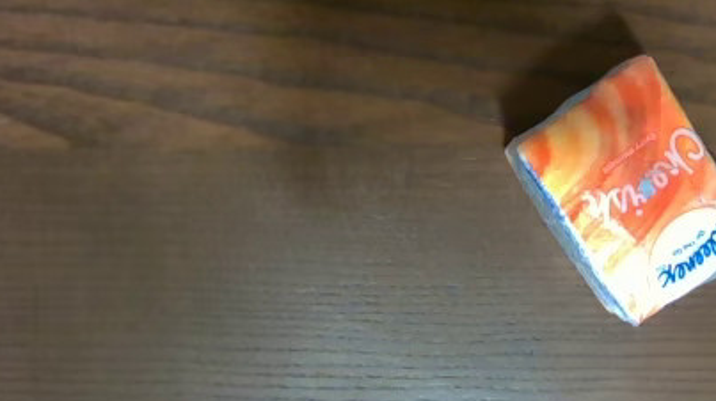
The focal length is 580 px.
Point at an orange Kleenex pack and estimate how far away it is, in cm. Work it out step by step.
Pixel: (651, 220)
Endpoints: (572, 98), (693, 288)
Span in the image = √((693 − 572)² + (288 − 98)²) = 225 px
True span ≈ 7.3 cm
Distance = focal length × true span ÷ span in the image = 580 × 7.3 ÷ 225 = 18.8 cm
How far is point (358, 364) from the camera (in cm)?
21.8
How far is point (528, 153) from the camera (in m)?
0.181
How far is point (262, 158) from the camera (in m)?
0.206
